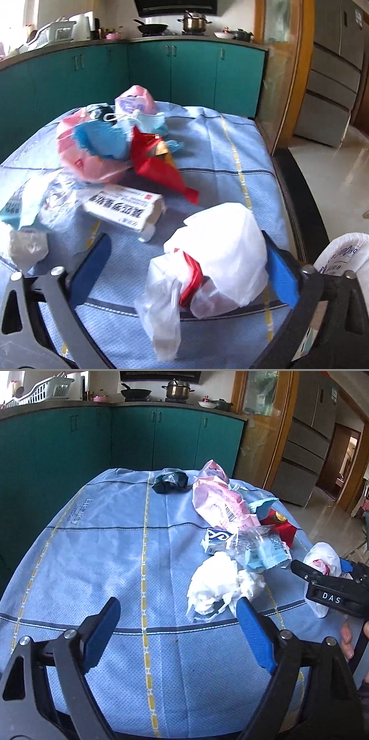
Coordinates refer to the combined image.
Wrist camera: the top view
- How big is the depth gap between the red wrapper at (157, 168) and the knotted white plastic bag at (222, 255)? (in centimeters)
- 5.7 centimetres
- In this picture, how far from the camera is the white carton at (126, 210)? (in centimeters)
- 14.0 centimetres
- Given point (155, 155) and point (85, 83), return the one closer to the camera.
- point (155, 155)
- please estimate depth for the pink wrapper at (87, 162)
(in centimeters)
- 14.5 centimetres
- Which is the more distant of point (257, 212) and point (212, 177)?
- point (212, 177)
- Is the distance from the camera to point (262, 163) greater than the distance to point (253, 261)? Yes or no?
- yes
- Camera-to-point (284, 108) range? (in centimeters)
- 89.8 centimetres
